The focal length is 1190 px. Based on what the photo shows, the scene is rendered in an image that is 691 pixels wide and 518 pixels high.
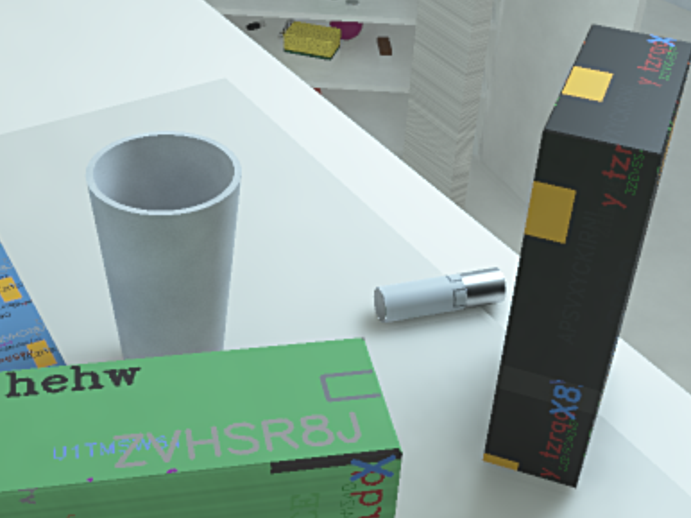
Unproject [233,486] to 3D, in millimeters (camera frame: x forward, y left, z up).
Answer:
(249, 23, -48)

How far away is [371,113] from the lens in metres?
2.477

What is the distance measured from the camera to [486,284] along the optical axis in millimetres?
602

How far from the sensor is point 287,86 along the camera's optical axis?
792mm

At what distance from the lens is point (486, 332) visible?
597 millimetres

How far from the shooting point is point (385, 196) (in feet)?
2.274

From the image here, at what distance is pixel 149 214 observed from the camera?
1.556 feet

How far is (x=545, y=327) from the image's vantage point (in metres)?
0.472

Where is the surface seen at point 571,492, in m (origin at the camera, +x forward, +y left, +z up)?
(0.514, -0.098, -0.100)

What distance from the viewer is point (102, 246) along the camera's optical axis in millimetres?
503

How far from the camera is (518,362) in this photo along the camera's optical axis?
19.18 inches
